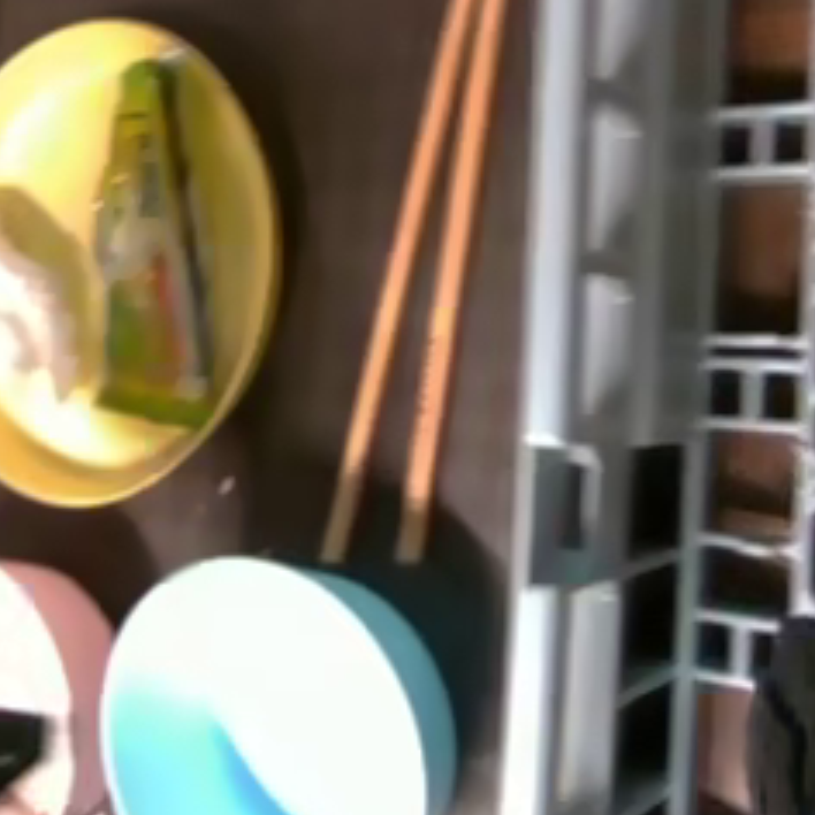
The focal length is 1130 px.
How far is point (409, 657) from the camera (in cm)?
32.5
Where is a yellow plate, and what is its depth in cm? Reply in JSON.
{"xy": [67, 454], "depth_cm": 45.1}
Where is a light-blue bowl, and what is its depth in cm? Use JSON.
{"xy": [274, 695], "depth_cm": 38.3}
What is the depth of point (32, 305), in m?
0.440
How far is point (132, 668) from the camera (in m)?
0.375
